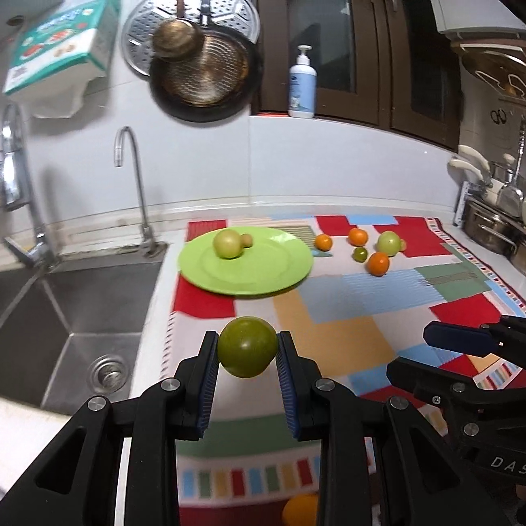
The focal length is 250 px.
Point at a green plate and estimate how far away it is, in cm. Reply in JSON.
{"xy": [278, 259], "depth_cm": 41.9}
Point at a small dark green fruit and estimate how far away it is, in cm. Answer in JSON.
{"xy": [360, 254], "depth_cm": 41.3}
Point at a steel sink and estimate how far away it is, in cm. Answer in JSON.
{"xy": [48, 308], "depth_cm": 45.6}
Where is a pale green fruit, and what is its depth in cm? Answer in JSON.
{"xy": [389, 243], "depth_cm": 42.1}
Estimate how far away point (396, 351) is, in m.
0.25
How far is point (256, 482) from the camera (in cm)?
14.6
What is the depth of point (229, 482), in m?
0.14
